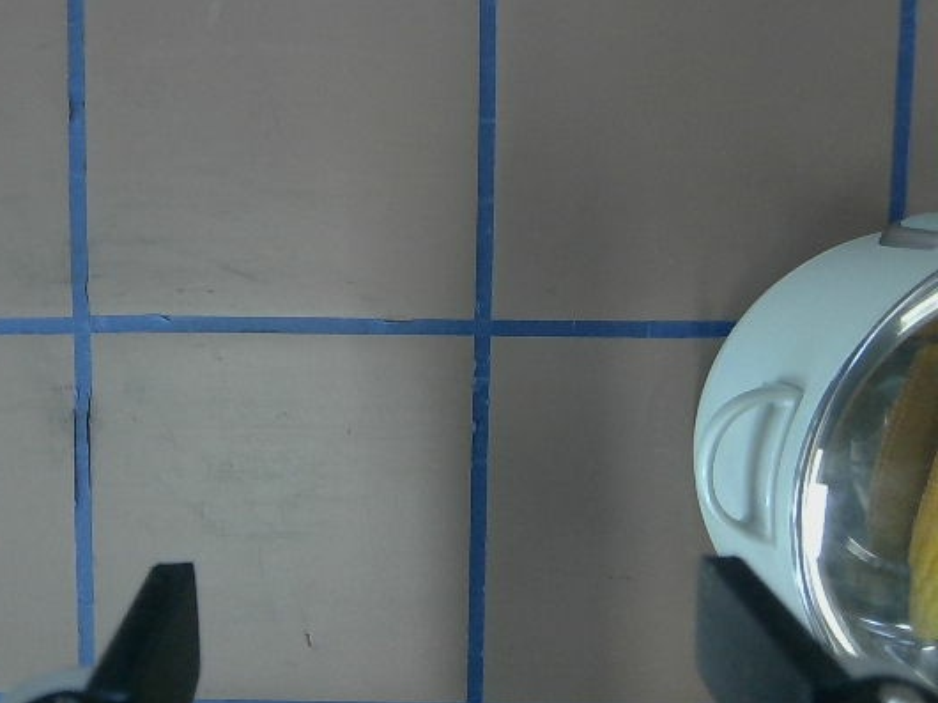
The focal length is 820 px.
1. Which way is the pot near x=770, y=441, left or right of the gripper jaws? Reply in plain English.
Compared with the jaws, the pot near x=770, y=441 is off to the right.
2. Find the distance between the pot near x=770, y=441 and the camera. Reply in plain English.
The camera depth at the pot near x=770, y=441 is 0.370 meters.
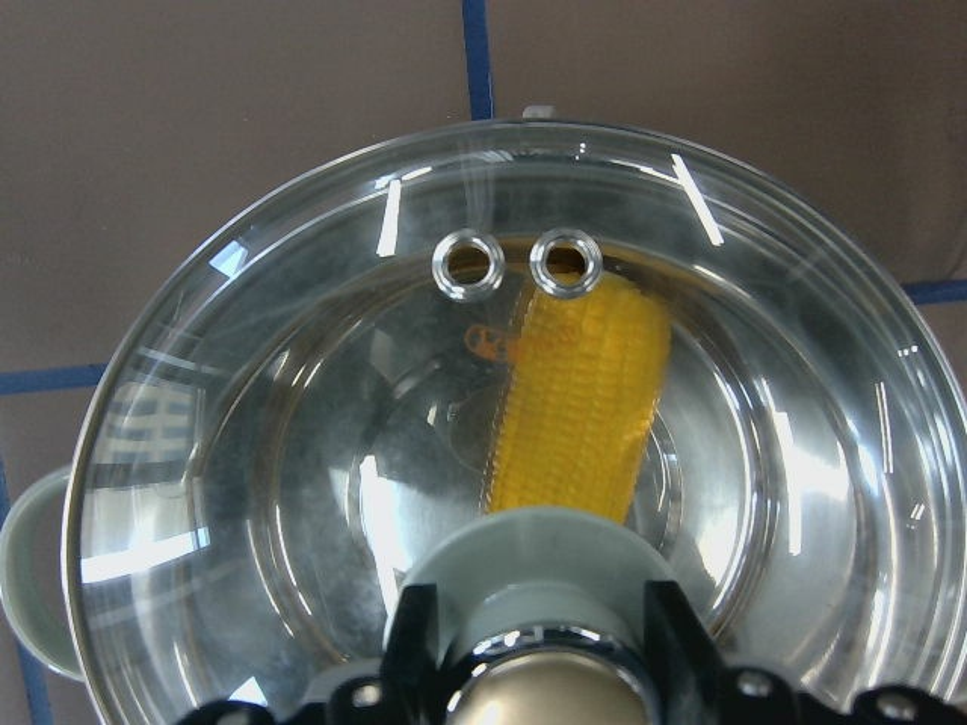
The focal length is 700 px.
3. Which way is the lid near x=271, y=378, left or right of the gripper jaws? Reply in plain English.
Compared with the jaws, the lid near x=271, y=378 is off to the left.
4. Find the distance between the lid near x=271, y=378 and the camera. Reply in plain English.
The camera depth at the lid near x=271, y=378 is 0.212 meters.
